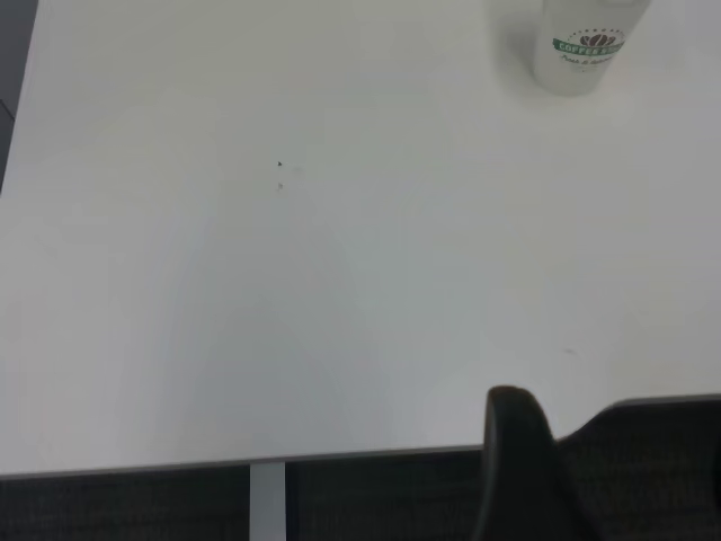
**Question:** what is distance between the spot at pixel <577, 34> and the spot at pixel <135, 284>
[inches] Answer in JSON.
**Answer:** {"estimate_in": 14.5}

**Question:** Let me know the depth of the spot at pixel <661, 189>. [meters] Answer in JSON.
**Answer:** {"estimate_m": 0.534}

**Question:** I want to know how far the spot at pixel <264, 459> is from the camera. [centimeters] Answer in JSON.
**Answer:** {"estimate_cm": 45.2}

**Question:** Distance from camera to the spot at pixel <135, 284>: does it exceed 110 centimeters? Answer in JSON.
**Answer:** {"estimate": false}

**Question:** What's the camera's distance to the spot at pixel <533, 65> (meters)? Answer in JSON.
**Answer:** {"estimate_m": 0.583}

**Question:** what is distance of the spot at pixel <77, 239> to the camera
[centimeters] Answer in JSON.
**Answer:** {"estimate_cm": 51.6}

